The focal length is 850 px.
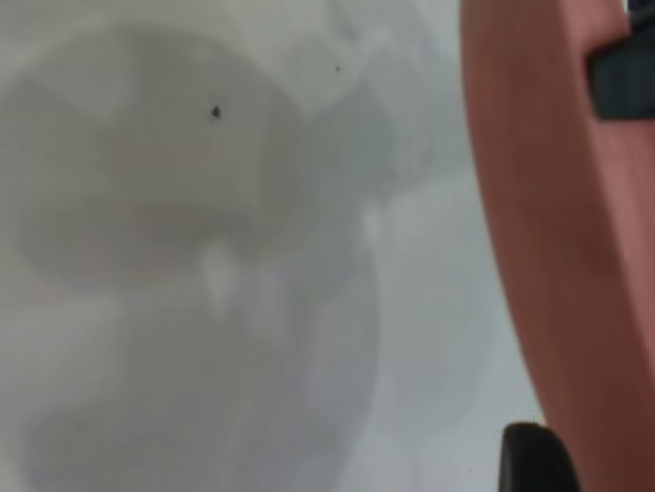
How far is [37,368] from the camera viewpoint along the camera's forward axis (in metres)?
0.283

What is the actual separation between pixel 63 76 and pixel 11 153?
36mm

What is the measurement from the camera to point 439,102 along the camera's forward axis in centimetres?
46.3

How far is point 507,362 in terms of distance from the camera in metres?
0.472

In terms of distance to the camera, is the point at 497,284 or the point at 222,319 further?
the point at 497,284

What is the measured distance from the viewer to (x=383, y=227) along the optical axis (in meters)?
0.415

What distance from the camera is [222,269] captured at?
13.47 inches

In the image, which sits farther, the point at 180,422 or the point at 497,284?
the point at 497,284

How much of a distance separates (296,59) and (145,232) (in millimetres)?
119

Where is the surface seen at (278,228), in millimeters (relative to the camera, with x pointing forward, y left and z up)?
(366, 21, 7)

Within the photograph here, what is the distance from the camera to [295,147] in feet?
1.251

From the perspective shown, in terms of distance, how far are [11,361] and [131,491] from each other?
0.062m

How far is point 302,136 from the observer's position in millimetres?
385

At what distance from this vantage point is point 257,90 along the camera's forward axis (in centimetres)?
37.1

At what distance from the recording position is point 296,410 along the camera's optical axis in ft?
1.170

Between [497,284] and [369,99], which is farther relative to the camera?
[497,284]

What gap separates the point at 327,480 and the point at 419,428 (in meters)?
0.066

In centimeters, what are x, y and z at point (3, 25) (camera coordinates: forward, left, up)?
(29.6, 10.7, 7.3)

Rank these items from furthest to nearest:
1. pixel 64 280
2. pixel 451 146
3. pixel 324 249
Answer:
pixel 451 146 > pixel 324 249 > pixel 64 280

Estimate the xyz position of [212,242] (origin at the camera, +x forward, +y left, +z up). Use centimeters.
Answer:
(34.1, 4.5, 0.1)

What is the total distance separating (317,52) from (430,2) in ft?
0.336

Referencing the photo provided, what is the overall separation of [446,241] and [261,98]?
0.133 m

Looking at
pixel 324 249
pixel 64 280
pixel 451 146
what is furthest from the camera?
pixel 451 146
